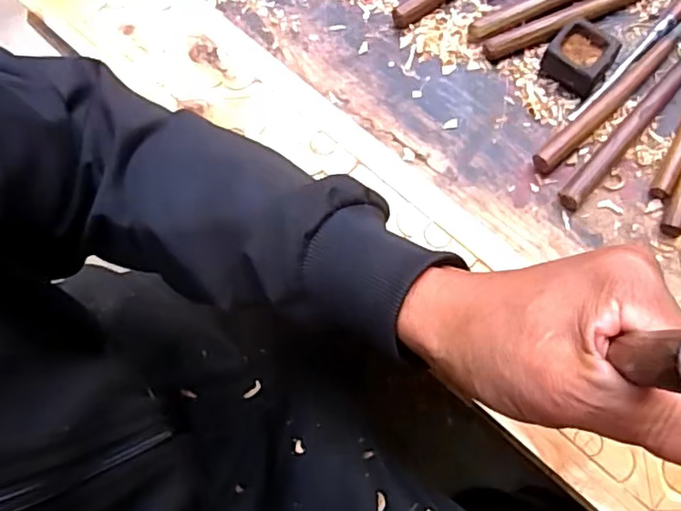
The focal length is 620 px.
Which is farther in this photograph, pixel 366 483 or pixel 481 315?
pixel 366 483

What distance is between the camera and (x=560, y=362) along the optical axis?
0.21 metres

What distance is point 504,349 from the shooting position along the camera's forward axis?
0.23 metres

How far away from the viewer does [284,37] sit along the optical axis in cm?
54.0

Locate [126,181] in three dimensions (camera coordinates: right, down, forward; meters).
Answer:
(-0.107, -0.038, 0.330)

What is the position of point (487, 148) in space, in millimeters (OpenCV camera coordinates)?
(118, -85, 484)

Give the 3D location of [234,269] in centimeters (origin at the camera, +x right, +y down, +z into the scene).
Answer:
(-5.0, 0.7, 31.2)

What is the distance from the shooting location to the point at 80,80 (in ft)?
1.19

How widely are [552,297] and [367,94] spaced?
32.7 cm

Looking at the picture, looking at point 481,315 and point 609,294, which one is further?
point 481,315

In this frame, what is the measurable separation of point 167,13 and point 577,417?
1.537 ft

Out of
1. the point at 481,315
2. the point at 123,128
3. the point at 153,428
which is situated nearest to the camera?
the point at 481,315

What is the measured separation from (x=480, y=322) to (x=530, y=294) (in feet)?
0.07

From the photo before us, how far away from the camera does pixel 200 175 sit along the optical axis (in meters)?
0.32

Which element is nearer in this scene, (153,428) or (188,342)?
(153,428)

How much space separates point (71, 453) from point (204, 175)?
0.14 metres

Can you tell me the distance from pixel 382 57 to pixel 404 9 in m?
0.04

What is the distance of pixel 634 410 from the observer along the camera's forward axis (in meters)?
0.20

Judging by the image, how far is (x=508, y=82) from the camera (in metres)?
0.50

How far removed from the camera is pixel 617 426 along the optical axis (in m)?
0.20

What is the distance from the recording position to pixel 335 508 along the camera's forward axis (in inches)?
18.52

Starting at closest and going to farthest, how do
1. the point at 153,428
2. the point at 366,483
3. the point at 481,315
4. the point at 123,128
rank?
the point at 481,315, the point at 123,128, the point at 153,428, the point at 366,483

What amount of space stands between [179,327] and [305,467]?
0.15 meters
